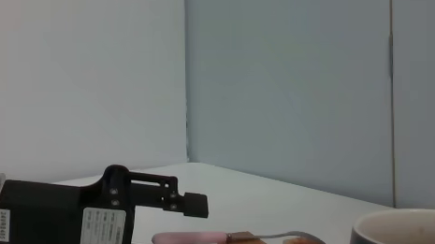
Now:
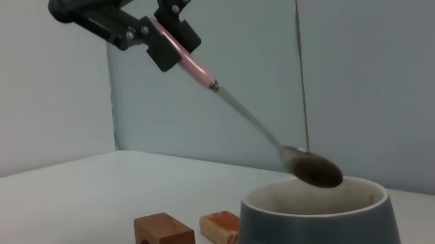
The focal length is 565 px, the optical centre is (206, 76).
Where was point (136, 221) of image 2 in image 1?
[219, 237]
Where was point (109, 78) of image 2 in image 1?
[186, 88]
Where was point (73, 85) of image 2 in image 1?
[150, 93]
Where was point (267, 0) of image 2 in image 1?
[359, 20]
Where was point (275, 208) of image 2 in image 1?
[384, 241]
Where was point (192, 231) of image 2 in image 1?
out of view
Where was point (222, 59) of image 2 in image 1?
[305, 77]
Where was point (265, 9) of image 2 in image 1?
[356, 29]
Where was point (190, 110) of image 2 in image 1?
[267, 128]
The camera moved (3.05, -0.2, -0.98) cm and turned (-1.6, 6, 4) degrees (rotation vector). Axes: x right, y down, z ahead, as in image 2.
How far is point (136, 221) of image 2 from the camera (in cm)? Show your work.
Same point in image 1: (219, 237)
Lens distortion: small
With the camera's turn undone = (219, 237) rotated by (1.6, -6, -4) degrees = (171, 221)
Shift in x = 171 - 136 = 35 px
Pixels from centre = 171 - 206 = -35 px
Depth = (focal length · move right - pixels from centre · move ahead) / shift = (565 · 3.05 - (-35) · (-0.98)) / 35 = (1723.25 - 34.3) / 35 = 1688.95 / 35 = 48.3 cm
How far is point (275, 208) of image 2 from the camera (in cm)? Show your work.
Same point in image 1: (384, 241)
Lens distortion: small
With the camera's turn undone = (384, 241) rotated by (1.6, -6, -4) degrees = (330, 209)
Shift in x = 330 - 275 = 55 px
Pixels from centre = 330 - 206 = 124 px
Depth = (focal length · move right - pixels from centre · move ahead) / shift = (565 · 3.05 - 124 · (-0.98)) / 55 = (1723.25 - (-121.52)) / 55 = 1844.77 / 55 = 33.5 cm
